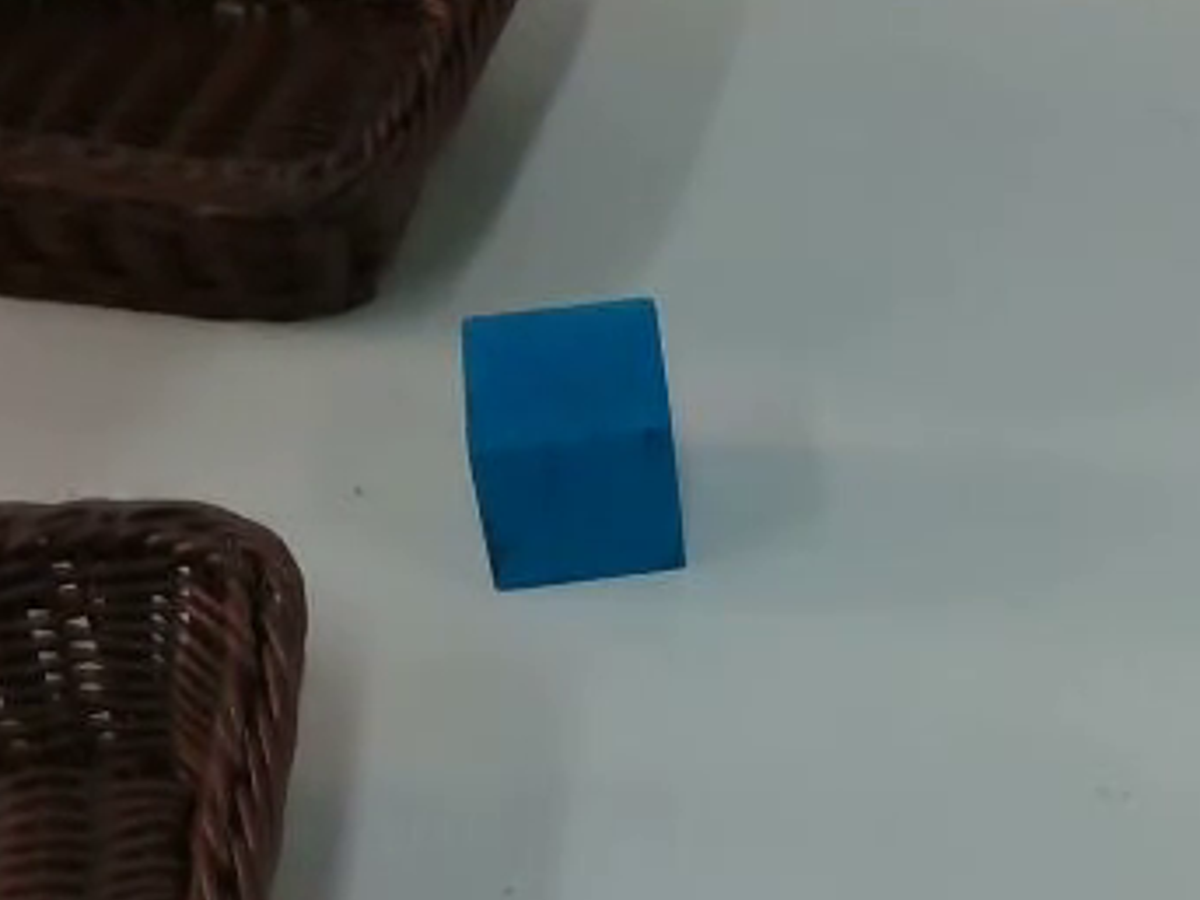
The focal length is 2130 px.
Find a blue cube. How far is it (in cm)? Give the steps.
Location: (575, 439)
Opposite edges: (555, 305), (587, 580)
Apparent size = √((587 − 555)² + (580 − 305)²) = 277 px
Physical size ≈ 6.8 cm
Distance from the camera = focal length × physical size ÷ apparent size = 2130 × 6.8 ÷ 277 = 52.3 cm
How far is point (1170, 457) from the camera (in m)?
0.558
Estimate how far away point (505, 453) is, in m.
0.500
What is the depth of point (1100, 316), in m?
0.595
